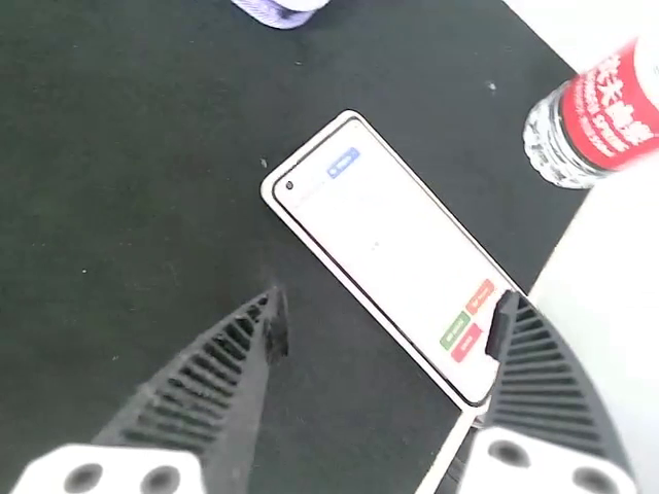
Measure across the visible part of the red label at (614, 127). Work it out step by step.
True size ≈ 5.3 cm
Opposite edges: (594, 68), (626, 163)
Size in the image = sqrt((626 - 594)^2 + (163 - 68)^2) = 100 px
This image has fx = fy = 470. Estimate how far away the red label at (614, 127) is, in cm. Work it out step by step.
Distance = focal length * true size / size in the image = 470 * 5.3 / 100 = 24.9 cm
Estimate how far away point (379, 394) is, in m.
0.230
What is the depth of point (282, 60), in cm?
25.4
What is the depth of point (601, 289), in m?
0.286
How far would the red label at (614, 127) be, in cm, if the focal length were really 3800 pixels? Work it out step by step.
Distance = focal length * true size / size in the image = 3800 * 5.3 / 100 = 201.4 cm
